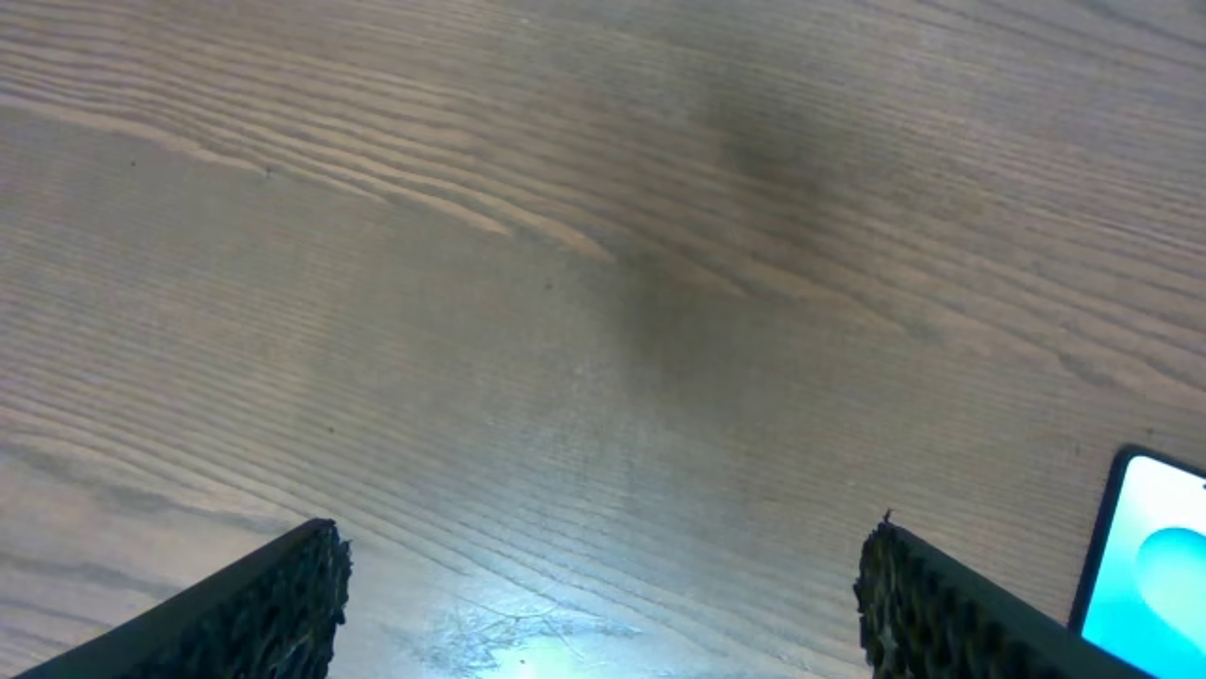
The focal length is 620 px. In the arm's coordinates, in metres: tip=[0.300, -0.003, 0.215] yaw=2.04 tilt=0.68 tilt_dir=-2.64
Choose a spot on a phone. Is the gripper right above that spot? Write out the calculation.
Phone: at (1152, 555)
Spot straight below the gripper: (614, 502)
Offset right in the picture ≈ 0.258 m
Offset up in the picture ≈ -0.021 m
Picture right, in the arm's axes = (cos(yaw), sin(yaw)) = (cos(2.04), sin(2.04)) = (-0.452, 0.892)
Picture up, in the arm's axes = (-sin(yaw), cos(yaw)) = (-0.892, -0.452)
Move = offset right · picture right + offset up · picture up = 0.258 · (-0.452, 0.892) + (-0.021) · (-0.892, -0.452) = (-0.098, 0.240) m
Goal = tip + move = (0.300, -0.003) + (-0.098, 0.240) = (0.202, 0.237) m
Distance to move = √((-0.098)² + 0.240²) = 0.259 m
Lined up (within 0.02 m)? 0.259 ≥ 0.02, so no
